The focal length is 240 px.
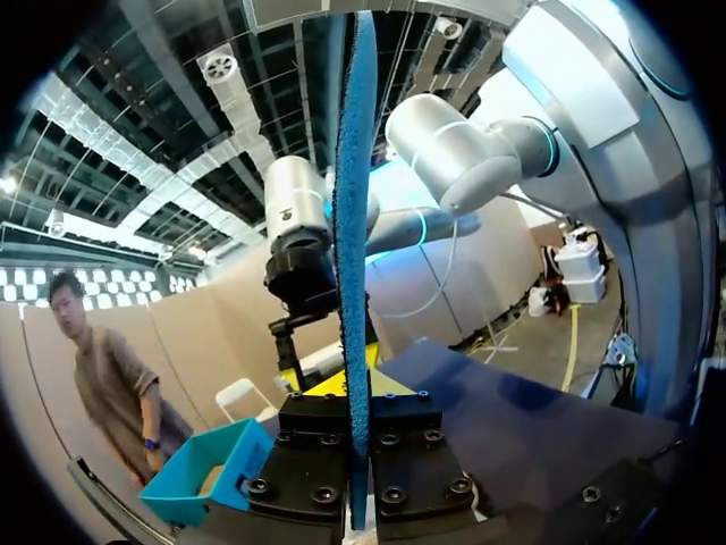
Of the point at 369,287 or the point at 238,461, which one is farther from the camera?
the point at 369,287

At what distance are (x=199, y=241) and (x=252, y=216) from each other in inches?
70.69

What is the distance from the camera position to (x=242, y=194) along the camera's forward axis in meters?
5.616

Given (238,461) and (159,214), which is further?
(159,214)

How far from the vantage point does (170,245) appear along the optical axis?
5148 millimetres

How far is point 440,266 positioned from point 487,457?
6.603ft

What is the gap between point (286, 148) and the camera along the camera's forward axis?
5060mm

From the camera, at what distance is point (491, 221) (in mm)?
2254

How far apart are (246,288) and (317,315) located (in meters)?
2.290

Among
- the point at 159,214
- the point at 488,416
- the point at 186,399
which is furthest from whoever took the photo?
the point at 159,214

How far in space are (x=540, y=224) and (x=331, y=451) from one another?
308.5 centimetres

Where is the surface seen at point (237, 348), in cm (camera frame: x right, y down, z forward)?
(-132.2, 74.8, 226.1)

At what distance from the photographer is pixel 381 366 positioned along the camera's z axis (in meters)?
0.923

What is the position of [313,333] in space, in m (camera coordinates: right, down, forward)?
(-0.453, 0.527, 2.234)

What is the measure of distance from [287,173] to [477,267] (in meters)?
2.243

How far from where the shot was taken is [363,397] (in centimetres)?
6.8

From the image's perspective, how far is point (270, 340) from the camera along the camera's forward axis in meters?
2.265

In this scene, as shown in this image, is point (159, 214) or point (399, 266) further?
point (159, 214)

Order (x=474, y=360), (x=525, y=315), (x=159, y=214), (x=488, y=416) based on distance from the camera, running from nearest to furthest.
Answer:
(x=488, y=416) → (x=474, y=360) → (x=525, y=315) → (x=159, y=214)

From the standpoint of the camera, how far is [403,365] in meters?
0.841

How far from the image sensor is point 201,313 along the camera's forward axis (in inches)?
84.79

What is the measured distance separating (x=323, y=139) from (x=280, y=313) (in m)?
4.773

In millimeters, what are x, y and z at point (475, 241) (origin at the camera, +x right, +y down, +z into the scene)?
(1159, -373, 2207)
